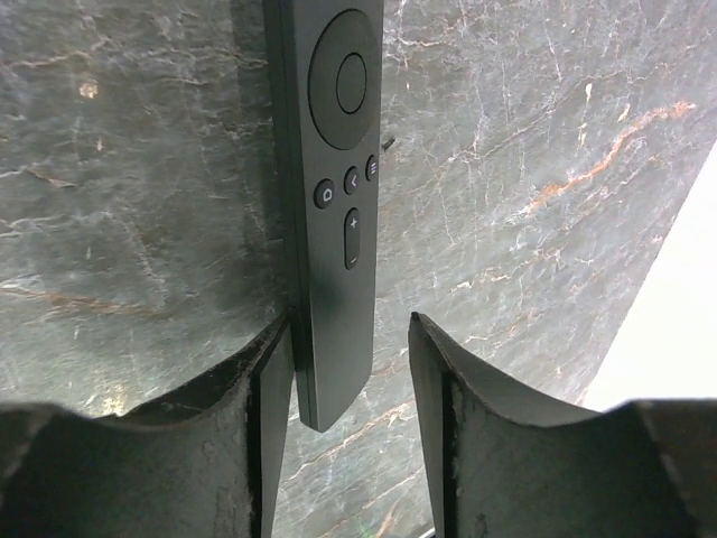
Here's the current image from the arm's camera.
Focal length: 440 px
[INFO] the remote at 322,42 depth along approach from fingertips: 0.021 m.
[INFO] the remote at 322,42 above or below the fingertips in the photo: Above.
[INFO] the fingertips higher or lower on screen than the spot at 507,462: Higher.
